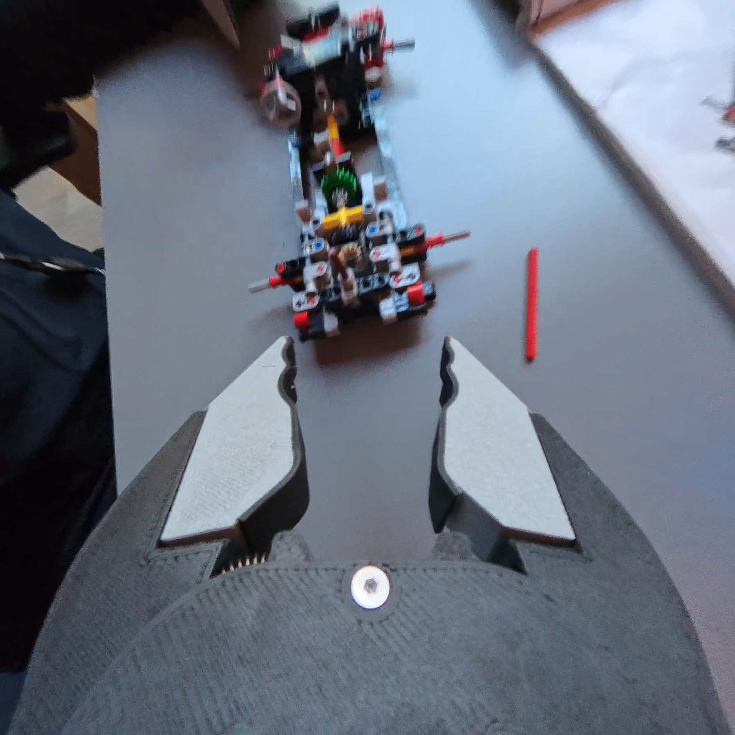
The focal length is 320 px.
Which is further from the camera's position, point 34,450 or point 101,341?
point 101,341

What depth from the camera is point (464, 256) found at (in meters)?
0.189

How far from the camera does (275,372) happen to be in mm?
108

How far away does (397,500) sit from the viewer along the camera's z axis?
163mm

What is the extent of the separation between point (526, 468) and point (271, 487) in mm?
59

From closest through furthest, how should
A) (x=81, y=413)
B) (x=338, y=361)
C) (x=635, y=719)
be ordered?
1. (x=635, y=719)
2. (x=338, y=361)
3. (x=81, y=413)

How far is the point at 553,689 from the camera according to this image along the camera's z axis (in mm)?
40

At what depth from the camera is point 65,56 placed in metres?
0.320

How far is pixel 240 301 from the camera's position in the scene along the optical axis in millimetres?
219

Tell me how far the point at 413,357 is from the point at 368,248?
0.218 feet

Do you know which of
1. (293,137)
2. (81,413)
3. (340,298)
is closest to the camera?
(340,298)

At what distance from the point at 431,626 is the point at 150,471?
0.066 metres

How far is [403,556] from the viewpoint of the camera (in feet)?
0.511

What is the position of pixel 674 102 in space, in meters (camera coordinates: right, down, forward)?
(0.172, -0.148, 0.176)

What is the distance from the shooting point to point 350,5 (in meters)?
0.270

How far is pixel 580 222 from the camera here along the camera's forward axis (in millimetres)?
177

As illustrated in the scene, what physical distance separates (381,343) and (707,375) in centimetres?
15.5

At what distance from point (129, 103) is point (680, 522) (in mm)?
516

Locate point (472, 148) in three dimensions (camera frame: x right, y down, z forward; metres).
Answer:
(0.069, -0.143, 0.207)

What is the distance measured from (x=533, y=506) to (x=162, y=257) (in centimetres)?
28.8

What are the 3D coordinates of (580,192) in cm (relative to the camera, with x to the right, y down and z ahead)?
(12.2, -10.1, 18.2)

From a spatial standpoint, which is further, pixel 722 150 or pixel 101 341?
pixel 101 341

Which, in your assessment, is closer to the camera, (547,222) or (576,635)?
(576,635)
